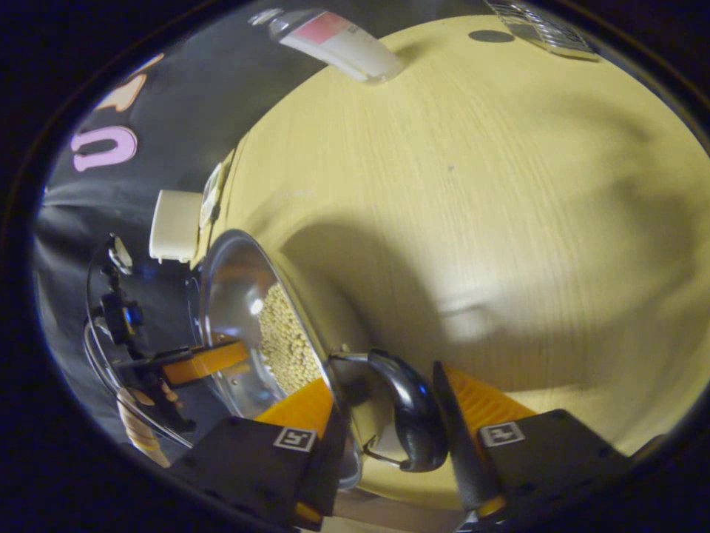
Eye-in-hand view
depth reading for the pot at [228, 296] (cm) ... 26.8
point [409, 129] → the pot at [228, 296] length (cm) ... 28.1
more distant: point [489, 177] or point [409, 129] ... point [409, 129]
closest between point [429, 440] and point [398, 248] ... point [429, 440]
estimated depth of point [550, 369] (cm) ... 9.2
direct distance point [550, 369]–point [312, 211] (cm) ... 24.9
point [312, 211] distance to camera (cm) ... 23.5
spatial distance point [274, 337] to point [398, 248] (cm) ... 19.0
